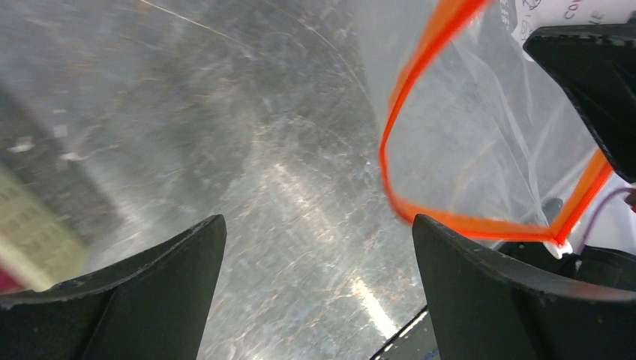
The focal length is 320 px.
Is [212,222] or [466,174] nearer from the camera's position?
[212,222]

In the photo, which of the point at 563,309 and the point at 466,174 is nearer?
the point at 563,309

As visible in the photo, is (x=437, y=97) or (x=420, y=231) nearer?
(x=420, y=231)

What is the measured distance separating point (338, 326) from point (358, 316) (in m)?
0.02

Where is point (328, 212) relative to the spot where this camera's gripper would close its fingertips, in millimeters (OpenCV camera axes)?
(7, 11, 156)

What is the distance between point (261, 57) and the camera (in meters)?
0.26

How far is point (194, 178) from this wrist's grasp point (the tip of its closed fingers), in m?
0.14

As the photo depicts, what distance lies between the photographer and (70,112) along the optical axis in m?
0.21

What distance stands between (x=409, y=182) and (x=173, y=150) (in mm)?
226

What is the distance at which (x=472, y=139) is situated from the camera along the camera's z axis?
1.202ft

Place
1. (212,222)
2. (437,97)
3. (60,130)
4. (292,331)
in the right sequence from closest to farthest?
(212,222) → (60,130) → (292,331) → (437,97)

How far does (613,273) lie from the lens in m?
0.32

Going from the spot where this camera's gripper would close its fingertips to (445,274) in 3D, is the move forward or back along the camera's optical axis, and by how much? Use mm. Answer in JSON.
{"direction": "back", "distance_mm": 39}

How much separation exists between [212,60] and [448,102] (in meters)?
0.24

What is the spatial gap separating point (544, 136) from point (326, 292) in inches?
13.54

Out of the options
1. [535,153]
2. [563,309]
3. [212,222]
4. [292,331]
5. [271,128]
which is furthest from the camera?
[535,153]

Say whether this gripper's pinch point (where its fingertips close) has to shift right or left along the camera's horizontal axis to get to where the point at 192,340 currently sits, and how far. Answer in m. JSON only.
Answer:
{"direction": "left", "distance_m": 0.043}

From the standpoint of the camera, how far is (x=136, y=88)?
22.5cm

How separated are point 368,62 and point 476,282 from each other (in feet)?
0.81

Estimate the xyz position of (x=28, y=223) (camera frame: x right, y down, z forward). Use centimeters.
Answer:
(-17.0, 2.5, 18.5)

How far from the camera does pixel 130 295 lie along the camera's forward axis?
0.07 meters

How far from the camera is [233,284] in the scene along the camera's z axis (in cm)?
27.9

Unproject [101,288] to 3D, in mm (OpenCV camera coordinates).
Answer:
(-48, 23, 70)

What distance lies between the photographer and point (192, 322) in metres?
0.11

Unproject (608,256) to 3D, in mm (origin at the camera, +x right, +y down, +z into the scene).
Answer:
(288, 77, 324)

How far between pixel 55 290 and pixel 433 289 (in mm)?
114

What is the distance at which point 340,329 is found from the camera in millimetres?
336
